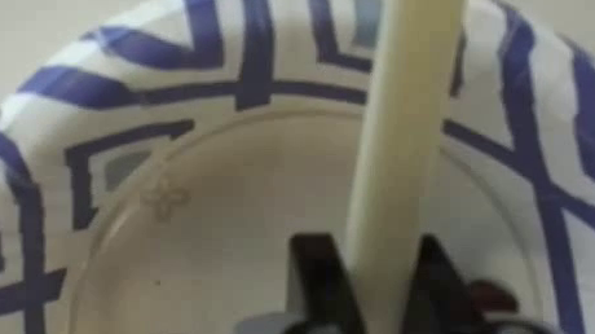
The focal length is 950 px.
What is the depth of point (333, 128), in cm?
18.1
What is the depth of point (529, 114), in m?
0.17
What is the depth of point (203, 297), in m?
0.20
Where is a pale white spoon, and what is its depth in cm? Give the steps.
Position in the image: (415, 51)
Edge pixels: (362, 127), (439, 141)
Size in the image = sqrt((439 - 362)**2 + (141 - 127)**2) = 78 px
Physical size ~ 1.2 cm
Distance = focal length * physical size / size in the image = 950 * 1.2 / 78 = 14.6 cm
